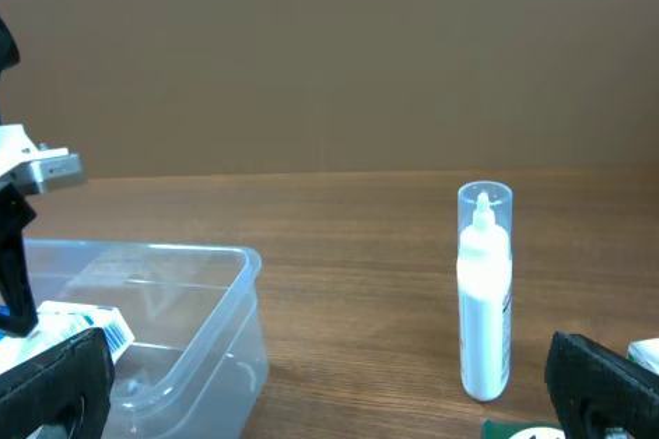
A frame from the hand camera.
Check whether the container @ (x=192, y=368) lies right of the TCP. Write 1 for yes and 0 for no.
Answer:
0
How far do I need to slide sideways to line up with the spray bottle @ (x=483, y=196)?
Answer:
I'd say 7.7cm right.
What's the remaining forward stroke to the spray bottle?
Answer:
That'd be 15.3cm.
wrist cam: the container @ (x=192, y=368) above or below the jaws' center line, how far
Answer:
It's 10.3cm down.
Distance from the jaw tips to the container @ (x=192, y=368) along the approach axis?
Answer:
9.2cm more.
